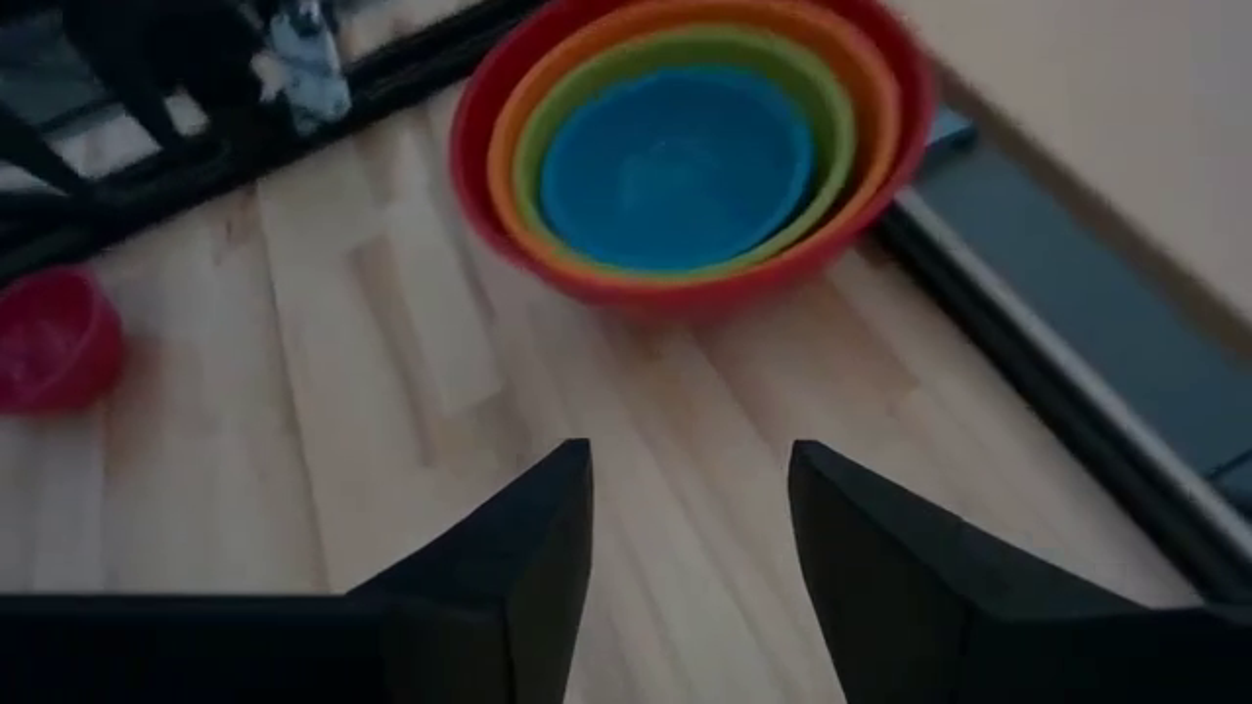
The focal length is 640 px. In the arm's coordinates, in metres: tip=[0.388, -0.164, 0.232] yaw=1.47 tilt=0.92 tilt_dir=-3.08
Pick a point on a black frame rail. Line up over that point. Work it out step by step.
Black frame rail: pixel (1018, 356)
Spot straight below the gripper: (750, 638)
Offset right in the image ≈ 0.152 m
Offset up in the image ≈ 0.130 m
Image right, in the arm's axes = (cos(yaw), sin(yaw)) = (cos(1.47), sin(1.47)) = (0.101, 0.995)
Image up, in the arm's axes = (-sin(yaw), cos(yaw)) = (-0.995, 0.101)
Move = offset right × image right + offset up × image up = 0.152 × (0.101, 0.995) + 0.130 × (-0.995, 0.101) = (-0.114, 0.164) m
Target = tip + move = (0.388, -0.164) + (-0.114, 0.164) = (0.274, 0.000) m
Length of the move = √((-0.114)² + 0.164²) = 0.200 m
Lined up before moving (within 0.02 m)? 0.200 ≥ 0.02, so no
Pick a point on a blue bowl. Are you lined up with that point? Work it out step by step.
Blue bowl: pixel (677, 167)
Spot straight below the gripper: (750, 638)
Offset right in the image ≈ -0.018 m
Offset up in the image ≈ 0.266 m
Image right, in the arm's axes = (cos(yaw), sin(yaw)) = (cos(1.47), sin(1.47)) = (0.101, 0.995)
Image up, in the arm's axes = (-sin(yaw), cos(yaw)) = (-0.995, 0.101)
Move = offset right × image right + offset up × image up = -0.018 × (0.101, 0.995) + 0.266 × (-0.995, 0.101) = (-0.266, 0.009) m
Target = tip + move = (0.388, -0.164) + (-0.266, 0.009) = (0.122, -0.155) m
Length of the move = √((-0.266)² + 0.009²) = 0.266 m
Lined up (within 0.02 m)? 0.266 ≥ 0.02, so no
